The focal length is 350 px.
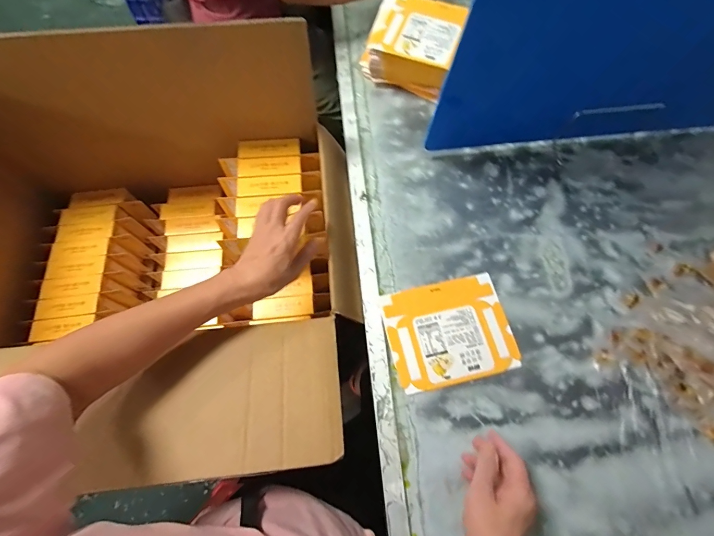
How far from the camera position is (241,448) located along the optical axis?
0.38 metres

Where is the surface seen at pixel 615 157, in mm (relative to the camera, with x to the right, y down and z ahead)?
(450, -193, 606)

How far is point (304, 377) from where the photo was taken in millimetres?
420

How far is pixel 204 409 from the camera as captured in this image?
409 millimetres

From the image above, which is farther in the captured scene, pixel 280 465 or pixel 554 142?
pixel 554 142

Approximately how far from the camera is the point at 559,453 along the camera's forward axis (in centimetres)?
43.6

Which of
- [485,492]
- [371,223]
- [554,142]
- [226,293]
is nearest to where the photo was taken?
[485,492]

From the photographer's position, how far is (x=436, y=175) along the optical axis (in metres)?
0.59

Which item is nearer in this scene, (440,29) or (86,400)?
(86,400)

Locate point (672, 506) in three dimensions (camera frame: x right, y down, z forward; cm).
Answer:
(38.2, 28.9, 42.2)

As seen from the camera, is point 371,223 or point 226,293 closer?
point 226,293

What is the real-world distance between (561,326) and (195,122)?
68.7 cm

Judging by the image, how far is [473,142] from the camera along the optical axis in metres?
0.59

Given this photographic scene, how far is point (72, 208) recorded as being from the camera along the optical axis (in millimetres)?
689

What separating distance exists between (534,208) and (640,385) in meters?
0.29

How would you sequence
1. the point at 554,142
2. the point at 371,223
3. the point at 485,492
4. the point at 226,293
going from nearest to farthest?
1. the point at 485,492
2. the point at 226,293
3. the point at 371,223
4. the point at 554,142

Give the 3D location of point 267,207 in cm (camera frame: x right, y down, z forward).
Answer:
(-11.7, -7.9, 45.5)

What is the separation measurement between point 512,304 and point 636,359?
0.556 ft

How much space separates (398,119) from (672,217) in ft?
1.58

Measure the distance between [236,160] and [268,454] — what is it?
1.496 ft

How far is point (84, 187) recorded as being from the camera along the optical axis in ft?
2.33

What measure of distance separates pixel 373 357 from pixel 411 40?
528mm

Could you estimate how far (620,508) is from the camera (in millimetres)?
417
